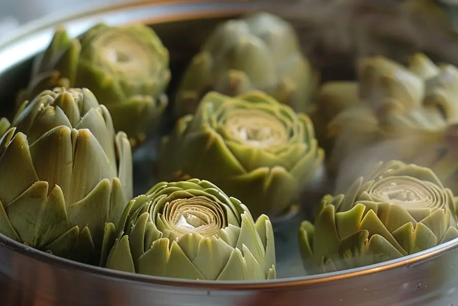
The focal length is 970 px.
distance camera the green artichoke near x=193, y=235
A rough figure will do.
53 cm

I'd like the real length of the green artichoke near x=193, y=235, please. A rough figure will do.
9 cm

